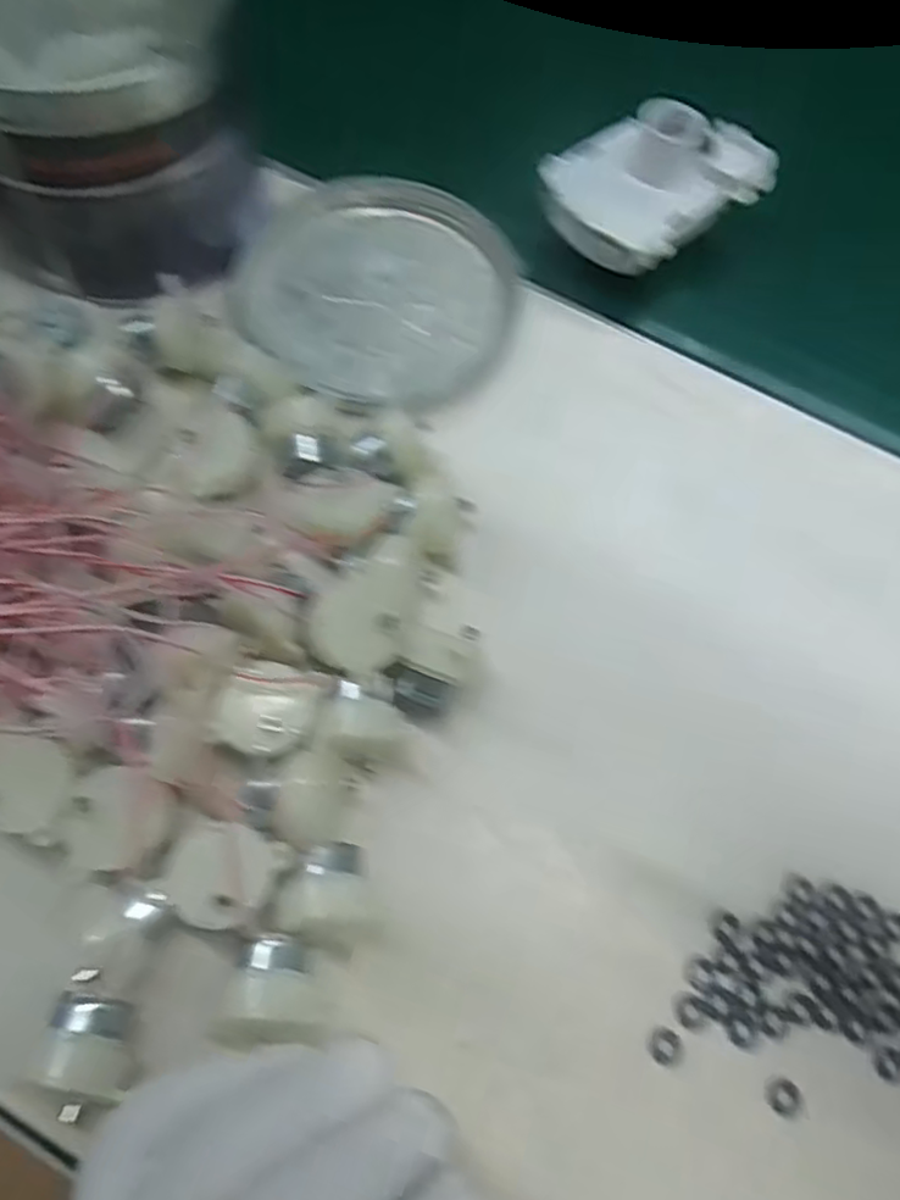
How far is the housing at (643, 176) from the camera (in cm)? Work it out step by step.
Opposite edges: (565, 241), (743, 128)
True size ≈ 10.2 cm
Size in the image = √((743 - 565)² + (241 - 128)²) = 211 px
Focal length ≈ 780 px
Depth = focal length × true size / size in the image = 780 × 10.2 / 211 = 37.7 cm
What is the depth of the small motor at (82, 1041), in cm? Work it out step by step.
Opposite edges: (97, 996), (74, 1097)
True size ≈ 3.1 cm
Size in the image = √((97 - 74)² + (1097 - 996)²) = 104 px
Depth = focal length × true size / size in the image = 780 × 3.1 / 104 = 23.2 cm
